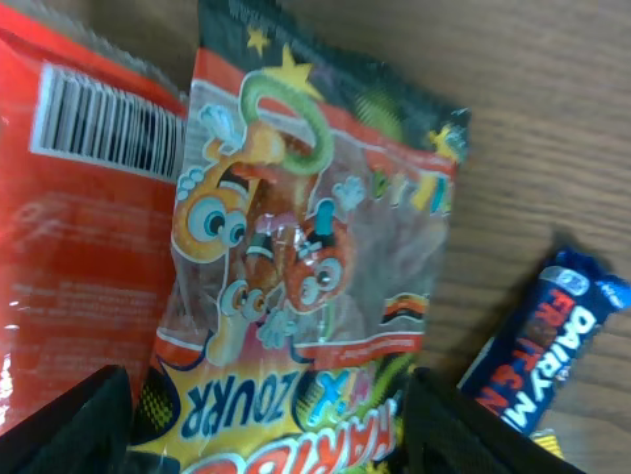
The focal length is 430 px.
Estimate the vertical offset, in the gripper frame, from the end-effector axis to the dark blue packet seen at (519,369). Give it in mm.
For the arm to point straight at the dark blue packet seen at (519,369), its up/down shift in the gripper frame is 42 millimeters down.
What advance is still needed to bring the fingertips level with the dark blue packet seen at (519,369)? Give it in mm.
Counting only the direction the gripper points, the dark blue packet seen at (519,369) is ahead of the jaw tips by 51 millimeters.
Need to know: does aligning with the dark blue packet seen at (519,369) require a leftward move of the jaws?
no
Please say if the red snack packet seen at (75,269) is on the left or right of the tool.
To reach the red snack packet seen at (75,269), the hand has to go left.
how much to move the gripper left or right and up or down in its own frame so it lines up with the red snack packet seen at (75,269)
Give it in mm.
Aligning the claw with the red snack packet seen at (75,269) in the tool frame takes 41 millimeters left and 24 millimeters up.
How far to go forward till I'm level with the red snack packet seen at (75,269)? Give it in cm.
In the pointing direction, the distance still to close between the jaws and the red snack packet seen at (75,269) is 1.1 centimeters.
